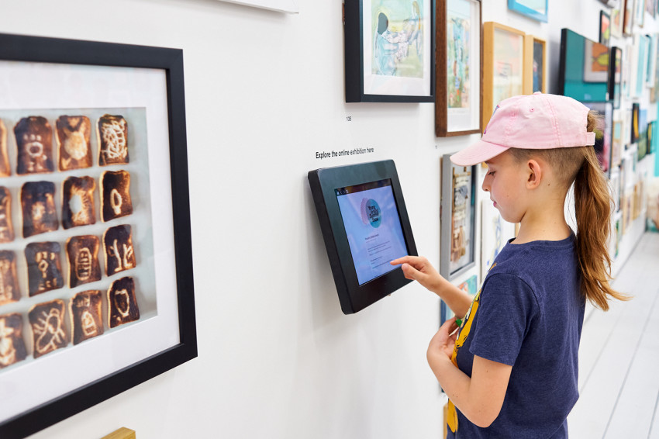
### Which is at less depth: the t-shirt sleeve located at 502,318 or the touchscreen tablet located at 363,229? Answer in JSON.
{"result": "t-shirt sleeve"}

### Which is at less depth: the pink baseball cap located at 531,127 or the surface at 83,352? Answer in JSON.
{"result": "surface at 83,352"}

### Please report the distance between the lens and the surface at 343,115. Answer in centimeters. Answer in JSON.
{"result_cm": 165.6}

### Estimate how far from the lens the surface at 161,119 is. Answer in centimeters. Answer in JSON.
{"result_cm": 125.8}

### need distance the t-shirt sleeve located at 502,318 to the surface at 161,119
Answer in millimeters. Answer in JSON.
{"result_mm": 634}

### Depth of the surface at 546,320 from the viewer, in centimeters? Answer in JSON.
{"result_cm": 146.3}

